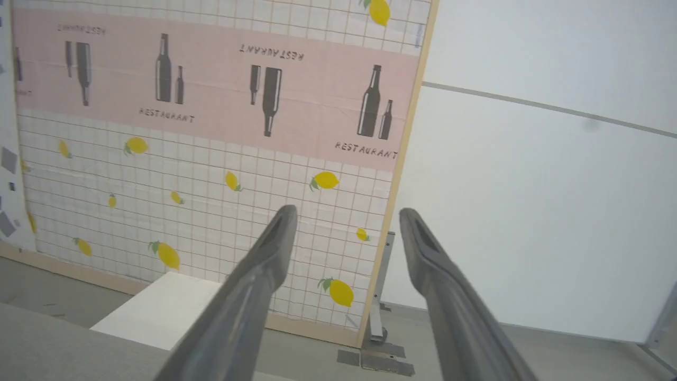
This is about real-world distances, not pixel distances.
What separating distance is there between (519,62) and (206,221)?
1095mm

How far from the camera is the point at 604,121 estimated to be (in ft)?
2.613

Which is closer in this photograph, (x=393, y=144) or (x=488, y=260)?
(x=393, y=144)

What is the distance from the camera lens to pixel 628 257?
0.891 m

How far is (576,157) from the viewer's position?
2.738 feet

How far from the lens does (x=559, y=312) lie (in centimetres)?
96.9

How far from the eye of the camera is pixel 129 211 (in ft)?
2.785

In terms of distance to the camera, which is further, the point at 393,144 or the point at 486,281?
the point at 486,281

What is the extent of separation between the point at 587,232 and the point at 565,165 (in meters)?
0.262

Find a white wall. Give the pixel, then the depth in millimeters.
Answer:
[529,186], 873 millimeters

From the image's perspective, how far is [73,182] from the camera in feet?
2.779

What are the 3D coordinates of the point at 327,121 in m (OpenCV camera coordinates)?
(-0.029, -0.189, 0.720)

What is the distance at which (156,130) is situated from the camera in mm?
775

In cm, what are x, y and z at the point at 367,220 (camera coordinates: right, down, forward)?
(8.7, 9.1, 76.5)

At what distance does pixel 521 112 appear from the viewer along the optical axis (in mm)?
821

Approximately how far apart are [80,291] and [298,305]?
31.61 inches

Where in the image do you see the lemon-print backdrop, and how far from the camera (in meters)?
(211, 212), 0.817 meters

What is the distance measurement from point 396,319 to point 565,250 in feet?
2.181

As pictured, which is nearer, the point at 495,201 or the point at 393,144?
the point at 393,144
